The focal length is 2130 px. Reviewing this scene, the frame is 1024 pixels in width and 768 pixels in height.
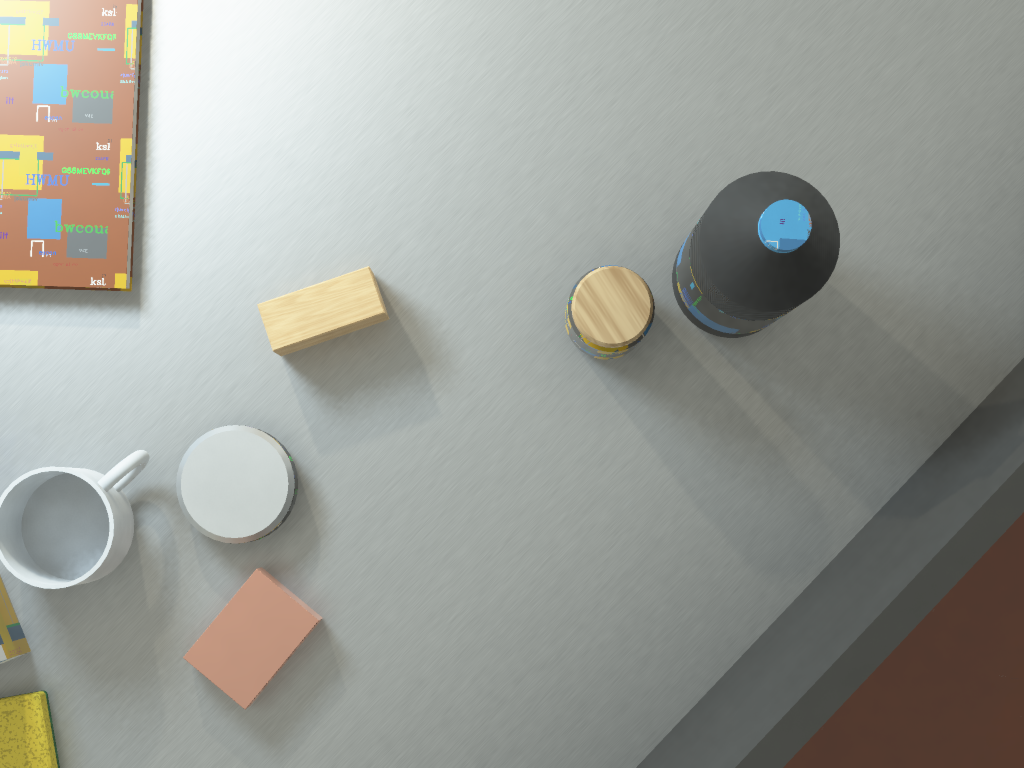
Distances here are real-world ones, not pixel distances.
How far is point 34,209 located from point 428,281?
29.0 cm

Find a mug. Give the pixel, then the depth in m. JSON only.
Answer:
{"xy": [68, 523], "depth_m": 1.557}

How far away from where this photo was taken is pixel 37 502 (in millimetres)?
1558

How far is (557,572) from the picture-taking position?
1559 millimetres

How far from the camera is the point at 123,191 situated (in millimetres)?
1550

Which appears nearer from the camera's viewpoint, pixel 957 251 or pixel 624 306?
pixel 624 306

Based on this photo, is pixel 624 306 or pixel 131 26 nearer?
pixel 624 306

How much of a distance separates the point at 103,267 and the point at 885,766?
1147mm

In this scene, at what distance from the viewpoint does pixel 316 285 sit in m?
1.51

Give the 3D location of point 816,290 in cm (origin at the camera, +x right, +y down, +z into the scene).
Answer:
(19.0, -5.8, 133.4)

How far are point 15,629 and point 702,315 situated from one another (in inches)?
21.32

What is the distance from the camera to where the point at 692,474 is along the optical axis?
61.54 inches

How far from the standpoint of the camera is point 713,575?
1.56 meters

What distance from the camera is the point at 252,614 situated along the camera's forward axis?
1.53 meters

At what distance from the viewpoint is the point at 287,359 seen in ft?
5.14

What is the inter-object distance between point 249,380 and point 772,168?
416mm

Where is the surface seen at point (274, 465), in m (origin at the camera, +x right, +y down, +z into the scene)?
(-0.170, 0.058, 1.528)

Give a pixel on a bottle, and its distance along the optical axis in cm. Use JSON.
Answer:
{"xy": [756, 254], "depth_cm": 129.2}
